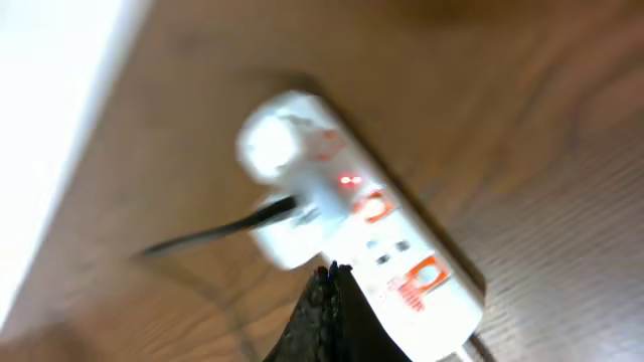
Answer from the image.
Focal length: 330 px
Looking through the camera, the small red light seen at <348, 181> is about 225 millimeters away.
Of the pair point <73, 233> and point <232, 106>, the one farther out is point <73, 233>.
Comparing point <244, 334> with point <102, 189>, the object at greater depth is point <102, 189>.
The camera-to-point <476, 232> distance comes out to 212 millimeters.
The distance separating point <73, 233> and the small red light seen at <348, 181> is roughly 497 millimeters.
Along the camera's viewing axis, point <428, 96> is 215 millimeters out.
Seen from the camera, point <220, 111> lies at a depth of 308 millimeters.
